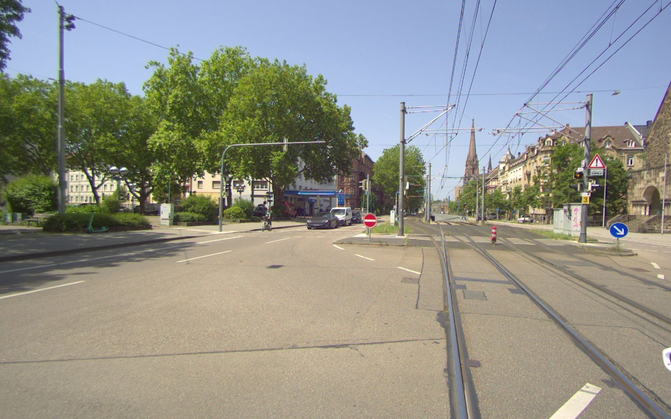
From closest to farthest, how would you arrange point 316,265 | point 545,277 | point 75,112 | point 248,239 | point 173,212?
point 545,277 < point 316,265 < point 248,239 < point 173,212 < point 75,112

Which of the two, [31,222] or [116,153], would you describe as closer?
[31,222]

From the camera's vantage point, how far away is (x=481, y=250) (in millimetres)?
13372

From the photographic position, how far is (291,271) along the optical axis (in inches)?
345

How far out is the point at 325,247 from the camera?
13.9 meters

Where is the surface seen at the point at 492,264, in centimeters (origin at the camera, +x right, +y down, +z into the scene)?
(438, 148, 981)

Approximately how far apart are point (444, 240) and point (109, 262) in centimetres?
1394

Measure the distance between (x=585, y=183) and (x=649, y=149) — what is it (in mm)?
7997

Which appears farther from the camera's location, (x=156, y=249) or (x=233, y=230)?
(x=233, y=230)

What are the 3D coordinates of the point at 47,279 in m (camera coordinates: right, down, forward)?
(-6.38, 1.50, 7.85)

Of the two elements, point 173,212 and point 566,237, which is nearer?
point 566,237

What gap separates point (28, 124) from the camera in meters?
41.1

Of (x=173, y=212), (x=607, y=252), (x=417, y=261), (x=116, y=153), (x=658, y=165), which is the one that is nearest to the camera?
(x=417, y=261)

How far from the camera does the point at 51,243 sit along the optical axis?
14.3 metres

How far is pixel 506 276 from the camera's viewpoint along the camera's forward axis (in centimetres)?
830

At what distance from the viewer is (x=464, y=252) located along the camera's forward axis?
12609 mm

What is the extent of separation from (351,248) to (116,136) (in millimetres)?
57065

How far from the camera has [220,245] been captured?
15167 mm

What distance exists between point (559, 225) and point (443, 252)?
56.9 ft

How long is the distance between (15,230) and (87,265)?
547 inches

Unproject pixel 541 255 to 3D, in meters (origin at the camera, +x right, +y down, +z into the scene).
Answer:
(7.03, 1.52, 11.97)

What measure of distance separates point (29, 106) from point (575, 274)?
54.6m

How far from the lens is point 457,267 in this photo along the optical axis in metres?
9.37
